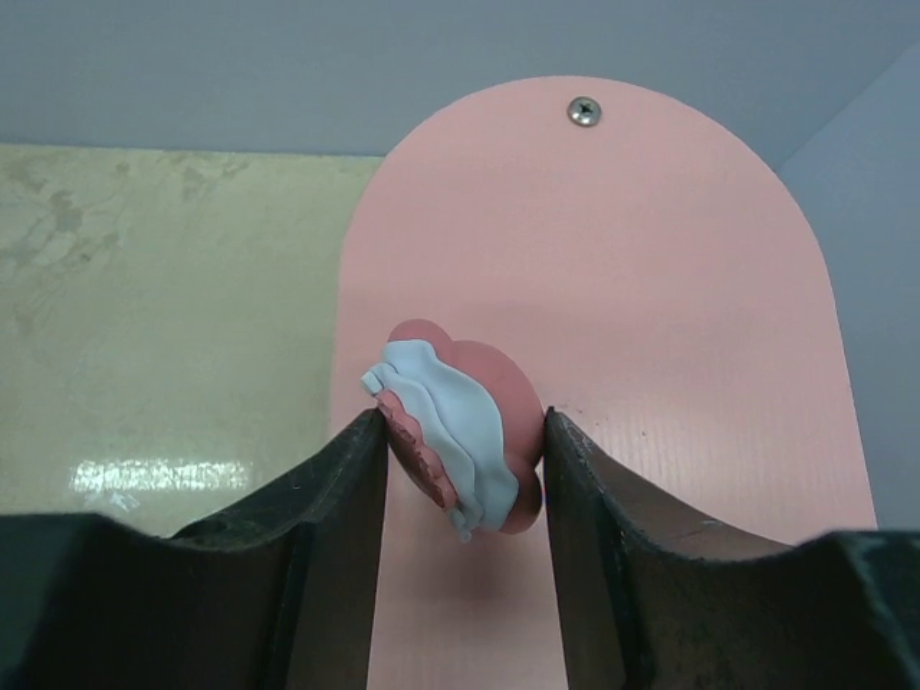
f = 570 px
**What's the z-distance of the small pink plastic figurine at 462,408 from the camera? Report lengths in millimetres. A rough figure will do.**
120 mm

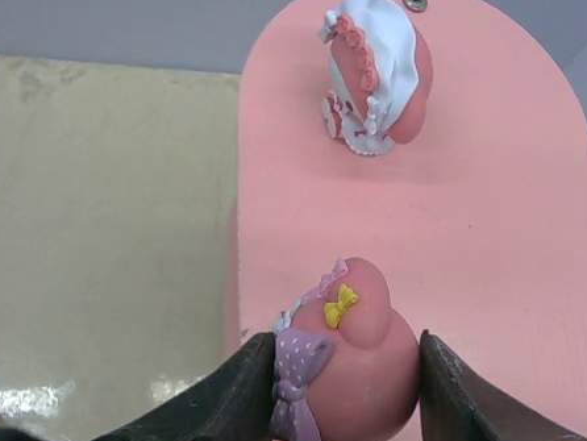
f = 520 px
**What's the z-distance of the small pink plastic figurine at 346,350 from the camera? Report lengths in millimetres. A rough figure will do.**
129 mm

